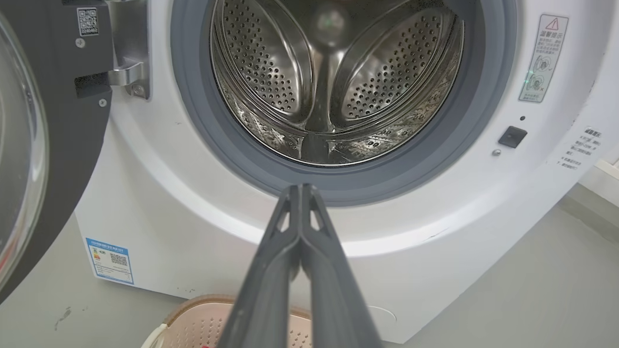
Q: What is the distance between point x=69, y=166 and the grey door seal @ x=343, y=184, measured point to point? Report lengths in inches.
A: approximately 12.0 in
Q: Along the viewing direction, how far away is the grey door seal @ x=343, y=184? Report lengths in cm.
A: approximately 40.3 cm
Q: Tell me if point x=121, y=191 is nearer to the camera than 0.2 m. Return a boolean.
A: false
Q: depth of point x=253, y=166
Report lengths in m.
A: approximately 0.375 m
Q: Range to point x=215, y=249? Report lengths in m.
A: approximately 0.438 m
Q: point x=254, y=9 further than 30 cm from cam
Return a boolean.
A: true
